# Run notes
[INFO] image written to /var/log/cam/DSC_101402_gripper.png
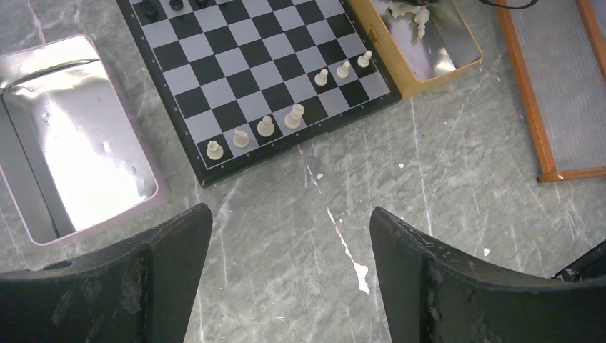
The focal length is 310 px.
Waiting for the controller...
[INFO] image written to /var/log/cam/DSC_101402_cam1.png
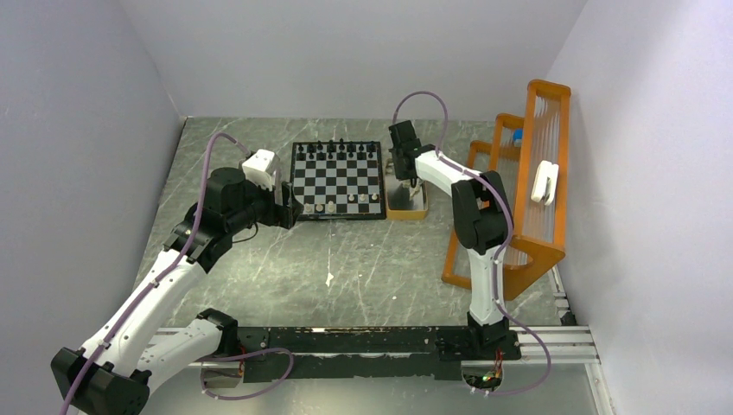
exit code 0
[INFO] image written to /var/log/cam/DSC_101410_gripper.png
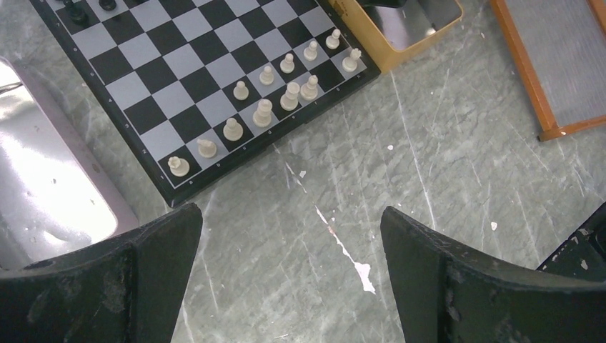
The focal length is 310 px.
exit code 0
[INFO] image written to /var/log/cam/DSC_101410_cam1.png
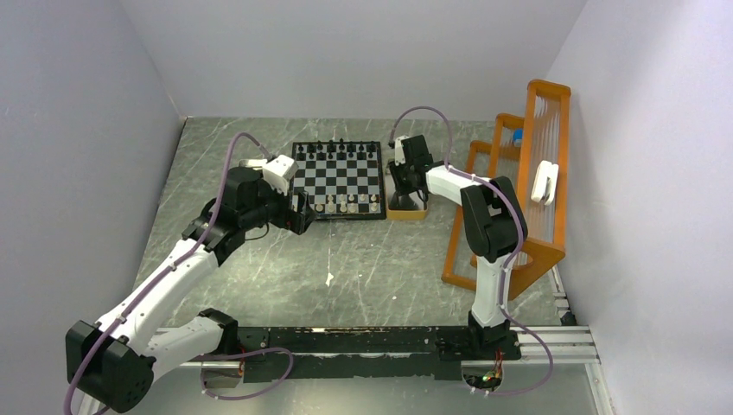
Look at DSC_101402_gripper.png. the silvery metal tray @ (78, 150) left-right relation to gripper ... Left.
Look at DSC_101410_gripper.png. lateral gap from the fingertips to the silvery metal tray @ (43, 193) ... 0.246 m left.
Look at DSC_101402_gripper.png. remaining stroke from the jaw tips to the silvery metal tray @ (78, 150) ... 0.149 m.
